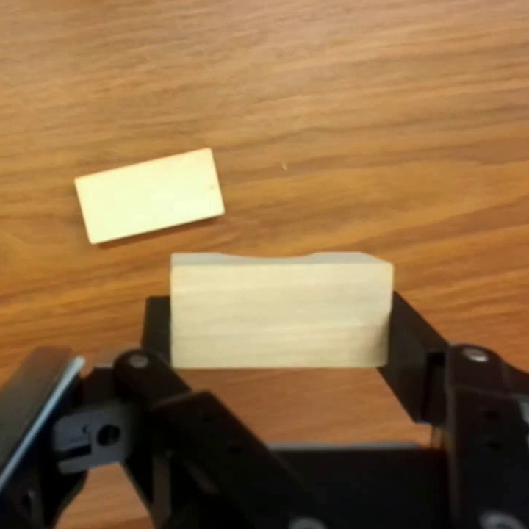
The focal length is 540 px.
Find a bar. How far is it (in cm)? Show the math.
Position in the image: (149, 196)
Endpoints: (82, 212), (218, 180)
Span in pixels = sqrt((218 - 82)^2 + (212 - 180)^2) = 140 px
Physical span ≈ 6.0 cm
Distance = focal length * physical span / span in pixels = 540 * 6.0 / 140 = 23.1 cm
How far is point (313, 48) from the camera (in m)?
0.24
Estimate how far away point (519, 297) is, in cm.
26.2
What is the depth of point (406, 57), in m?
0.24
